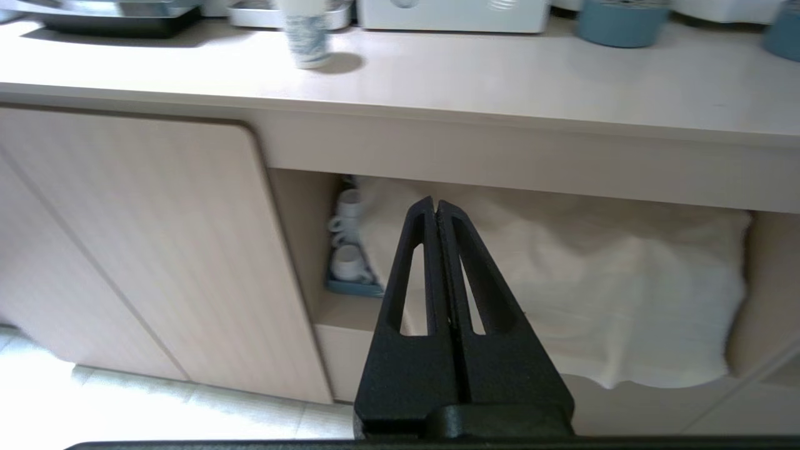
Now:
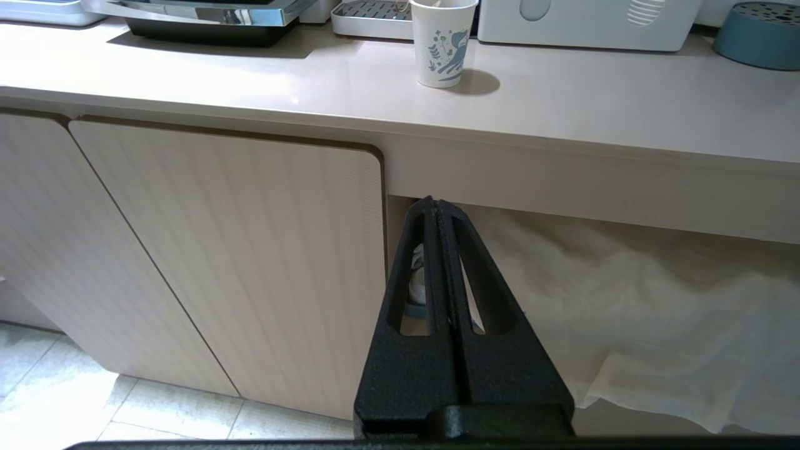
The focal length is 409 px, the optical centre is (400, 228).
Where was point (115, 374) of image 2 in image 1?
[71, 364]
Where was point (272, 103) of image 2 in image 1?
[151, 85]
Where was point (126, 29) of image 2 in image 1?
[42, 24]
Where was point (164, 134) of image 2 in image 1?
[61, 117]
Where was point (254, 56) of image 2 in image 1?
[153, 47]
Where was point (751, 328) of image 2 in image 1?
[633, 288]
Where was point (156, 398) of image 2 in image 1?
[111, 386]
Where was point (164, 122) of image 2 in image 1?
[61, 106]
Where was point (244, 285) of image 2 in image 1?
[166, 263]
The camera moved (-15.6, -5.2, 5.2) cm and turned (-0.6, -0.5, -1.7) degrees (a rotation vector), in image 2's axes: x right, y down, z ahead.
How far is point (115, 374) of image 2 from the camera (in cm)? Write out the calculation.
Match in image 1: (71, 364)
Lens distortion: small
With the camera's turn undone = (71, 364) rotated by (0.6, 0.5, 1.7) degrees = (74, 349)
Disparity in x = 74 - 115 = -41 px
Pixels from centre = 74 - 400 = -326 px
Depth = (focal length × move right - pixels from centre × move ahead) / disparity = (409 × (-15.6) - (-326) × 5.2) / (-41) = (-6380.4 - (-1695.2)) / (-41) = -4685.2 / (-41) = 114.3 cm
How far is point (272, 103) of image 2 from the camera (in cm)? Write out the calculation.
Match in image 1: (151, 85)
Lens distortion: small
With the camera's turn undone = (151, 85) rotated by (0.6, 0.5, 1.7) degrees = (159, 74)
Disparity in x = 159 - 272 = -113 px
Pixels from centre = 159 - 400 = -241 px
Depth = (focal length × move right - pixels from centre × move ahead) / disparity = (409 × (-15.6) - (-241) × 5.2) / (-113) = (-6380.4 - (-1253.2)) / (-113) = -5127.2 / (-113) = 45.4 cm
